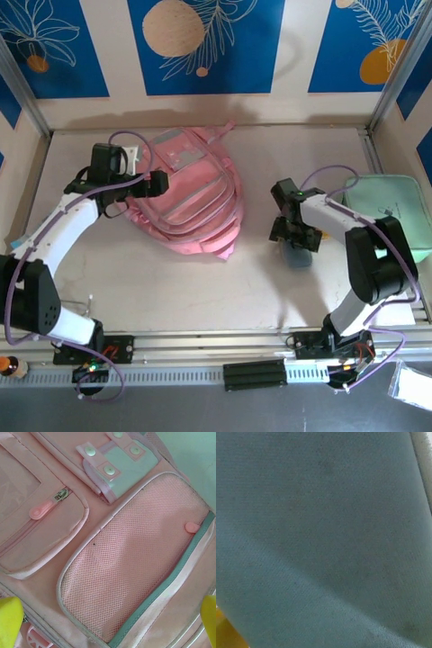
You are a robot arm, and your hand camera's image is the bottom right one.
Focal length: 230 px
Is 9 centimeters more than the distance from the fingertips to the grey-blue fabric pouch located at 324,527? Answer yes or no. yes
